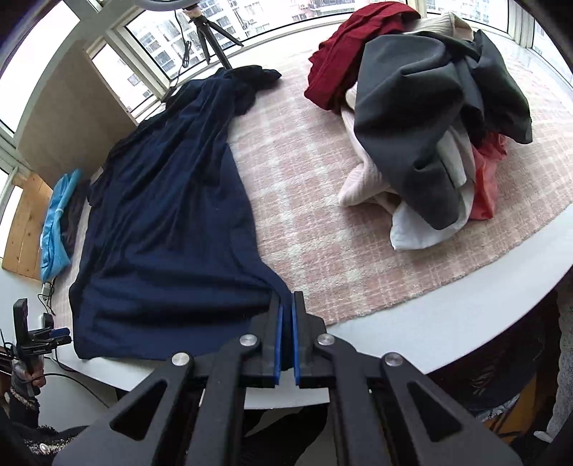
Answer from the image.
- Would you say the navy garment at (168,222) lies more than 56 centimeters from where the camera is?
- no
- Point to the white counter, then give the depth in cm.
- (465,308), 14.2 centimeters
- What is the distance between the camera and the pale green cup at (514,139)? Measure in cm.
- This image doesn't seem to have a pale green cup in it.
